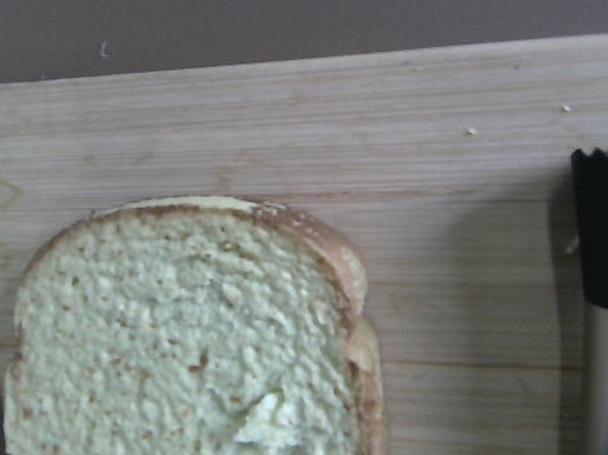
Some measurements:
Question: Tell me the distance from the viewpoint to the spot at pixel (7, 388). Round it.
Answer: 0.18 metres

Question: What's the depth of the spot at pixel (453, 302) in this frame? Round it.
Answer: 0.17 metres

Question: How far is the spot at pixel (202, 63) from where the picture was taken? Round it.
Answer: 0.19 metres

